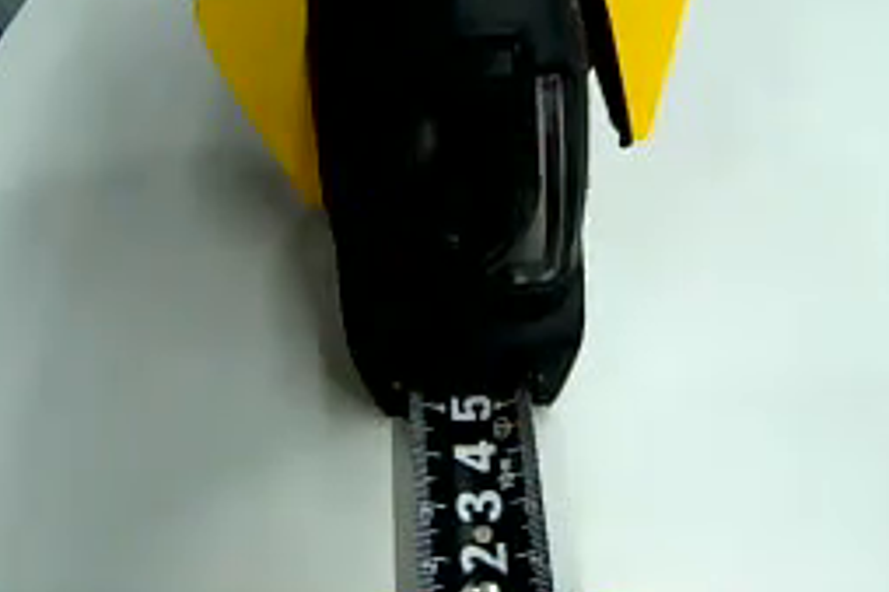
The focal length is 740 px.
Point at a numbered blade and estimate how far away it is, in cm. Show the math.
Pixel: (481, 530)
Edges: (418, 542), (548, 536)
Span in pixels = sqrt((548 - 418)**2 + (542 - 536)**2) = 130 px
Physical span ~ 2.3 cm
Distance = focal length * physical span / span in pixels = 740 * 2.3 / 130 = 13.1 cm
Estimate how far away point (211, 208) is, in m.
0.193
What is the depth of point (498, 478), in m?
0.131
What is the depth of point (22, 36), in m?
0.257
